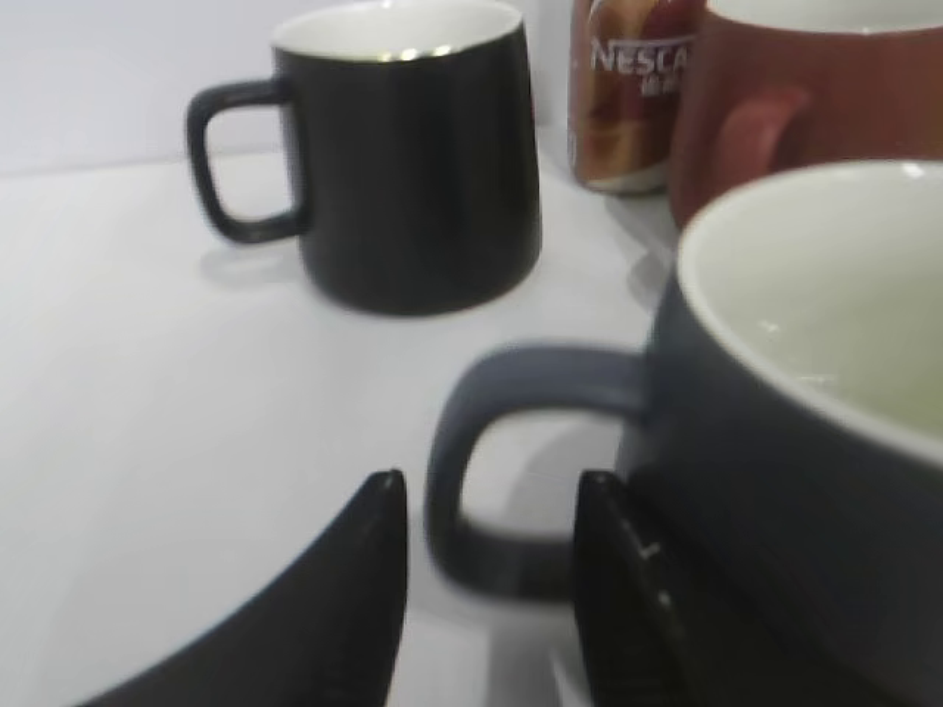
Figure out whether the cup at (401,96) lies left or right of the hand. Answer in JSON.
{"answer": "left"}
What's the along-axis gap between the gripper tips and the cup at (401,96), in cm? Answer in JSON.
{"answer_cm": 11.5}
